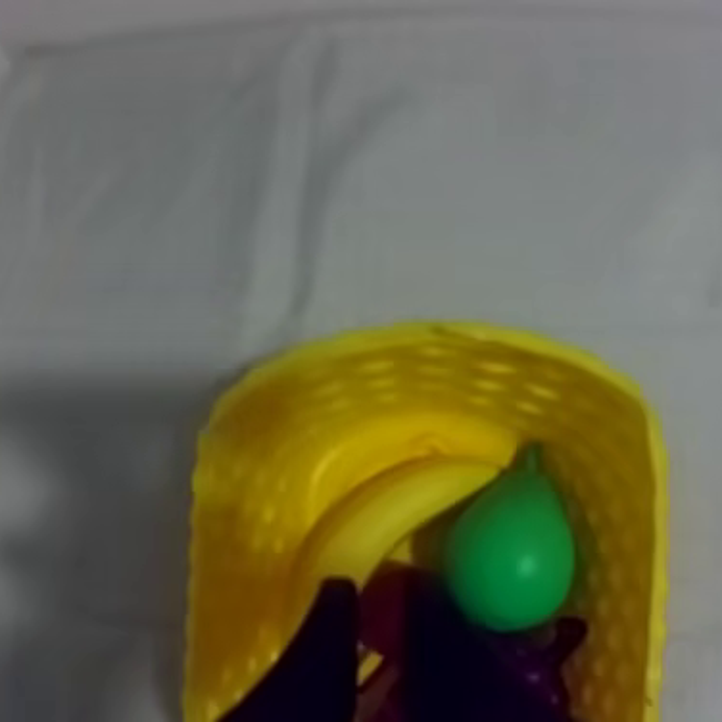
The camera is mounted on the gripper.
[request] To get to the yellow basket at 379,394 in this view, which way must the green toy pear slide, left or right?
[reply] Left.
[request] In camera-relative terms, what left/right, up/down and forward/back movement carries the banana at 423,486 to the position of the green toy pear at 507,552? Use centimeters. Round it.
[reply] 4 cm right, 3 cm down, 2 cm back.
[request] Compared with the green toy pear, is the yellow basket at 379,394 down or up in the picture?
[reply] Up.
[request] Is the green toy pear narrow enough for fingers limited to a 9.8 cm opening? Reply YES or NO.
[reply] YES.
